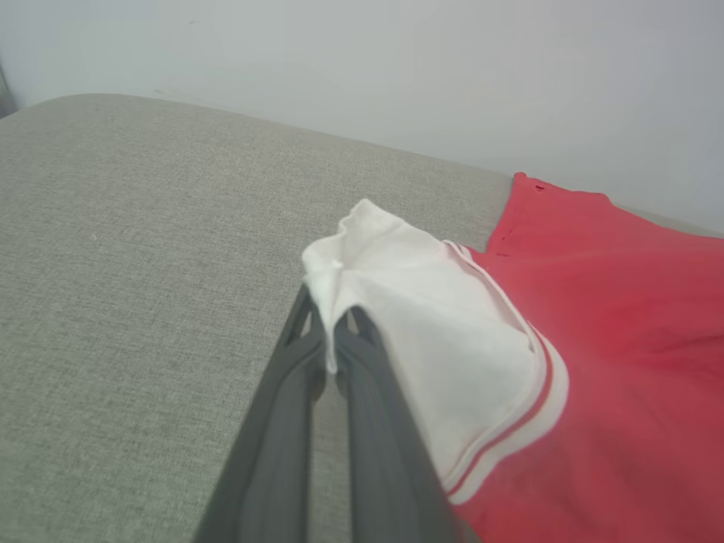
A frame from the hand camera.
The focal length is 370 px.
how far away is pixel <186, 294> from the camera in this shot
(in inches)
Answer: 7.9 in.
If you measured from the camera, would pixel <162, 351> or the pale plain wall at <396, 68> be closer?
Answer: Pixel <162, 351>.
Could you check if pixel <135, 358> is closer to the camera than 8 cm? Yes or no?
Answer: No.
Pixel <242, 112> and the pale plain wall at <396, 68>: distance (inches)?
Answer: 10.0 in.
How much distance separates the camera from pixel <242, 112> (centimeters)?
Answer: 58.3 cm.
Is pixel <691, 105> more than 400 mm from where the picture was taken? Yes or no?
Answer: Yes.
